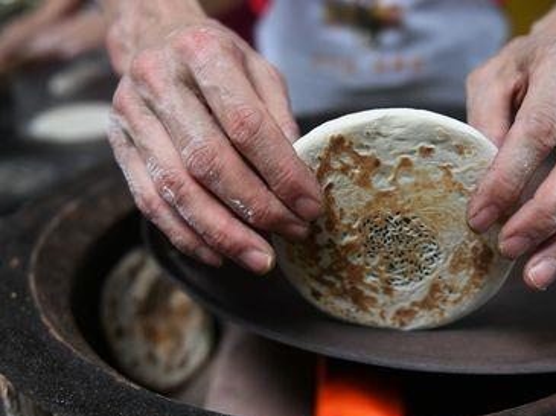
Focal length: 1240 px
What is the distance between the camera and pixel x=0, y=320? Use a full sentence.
Pixel x=0, y=320 sits 62.5 centimetres from the camera.
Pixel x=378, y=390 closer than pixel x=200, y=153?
no
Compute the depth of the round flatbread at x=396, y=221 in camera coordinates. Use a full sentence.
The camera is separated from the round flatbread at x=396, y=221 by 60.2 centimetres.
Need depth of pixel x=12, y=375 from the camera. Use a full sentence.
The camera sees pixel x=12, y=375 at a depth of 58.1 centimetres.
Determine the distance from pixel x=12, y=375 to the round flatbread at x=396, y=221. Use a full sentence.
A straight line from pixel x=12, y=375 to the round flatbread at x=396, y=221 would be 19.6 centimetres long.
